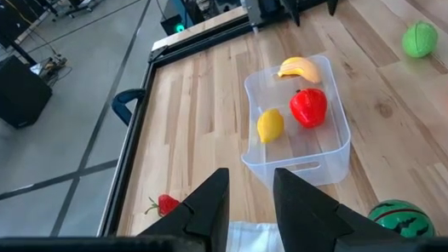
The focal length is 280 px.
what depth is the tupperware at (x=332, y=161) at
Looks like 0.341 m.
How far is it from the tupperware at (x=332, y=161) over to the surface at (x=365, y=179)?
Around 0.067 m, point to point.
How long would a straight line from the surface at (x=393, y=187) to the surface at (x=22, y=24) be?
About 5.926 m, straight-line.
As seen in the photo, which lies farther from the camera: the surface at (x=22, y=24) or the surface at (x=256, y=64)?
I'd go with the surface at (x=22, y=24).
